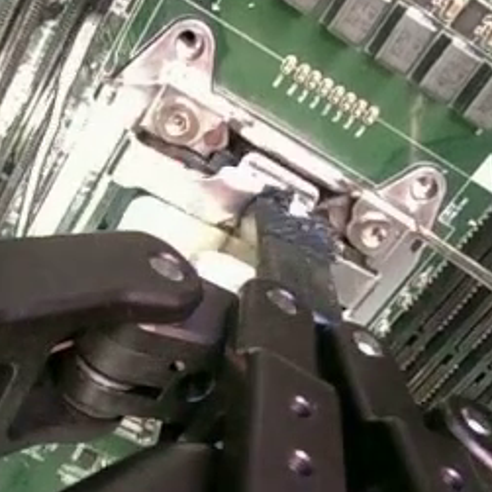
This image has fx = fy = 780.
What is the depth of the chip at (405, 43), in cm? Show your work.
Actual size ≈ 1.0 cm
Opposite edges: (388, 69), (423, 17)
Size in the image = sqrt((423 - 388)^2 + (69 - 17)^2) = 63 px
Distance from the camera = focal length * actual size / size in the image = 780 * 1.0 / 63 = 12.4 cm
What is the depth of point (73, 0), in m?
0.140
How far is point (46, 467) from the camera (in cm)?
20.3
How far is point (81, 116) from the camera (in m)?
0.152
